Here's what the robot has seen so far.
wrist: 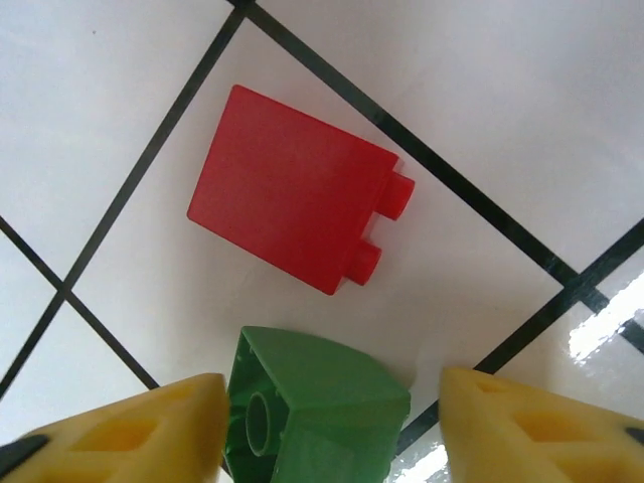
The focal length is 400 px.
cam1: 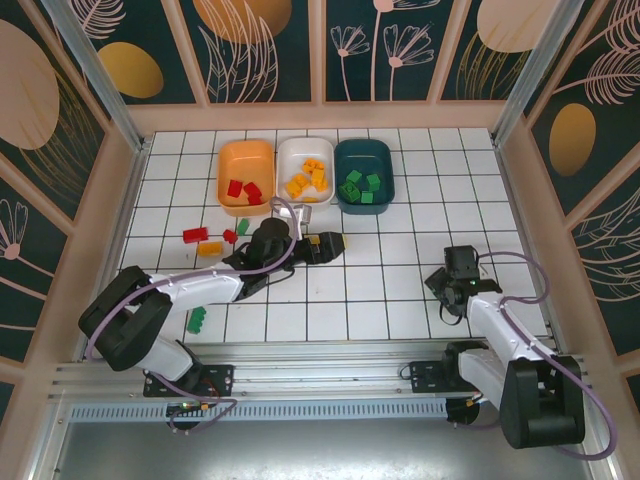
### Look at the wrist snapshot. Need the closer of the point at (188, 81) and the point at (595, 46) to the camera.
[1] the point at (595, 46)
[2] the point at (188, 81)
[1]

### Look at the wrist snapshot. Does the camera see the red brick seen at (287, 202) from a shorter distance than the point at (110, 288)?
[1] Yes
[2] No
[1]

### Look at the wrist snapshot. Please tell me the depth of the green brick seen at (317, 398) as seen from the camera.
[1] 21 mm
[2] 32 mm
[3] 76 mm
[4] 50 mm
[3]

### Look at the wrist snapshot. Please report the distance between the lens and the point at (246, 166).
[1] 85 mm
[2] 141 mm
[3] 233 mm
[1]

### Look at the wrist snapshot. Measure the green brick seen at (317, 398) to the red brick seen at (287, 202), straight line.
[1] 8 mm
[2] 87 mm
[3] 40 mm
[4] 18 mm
[3]

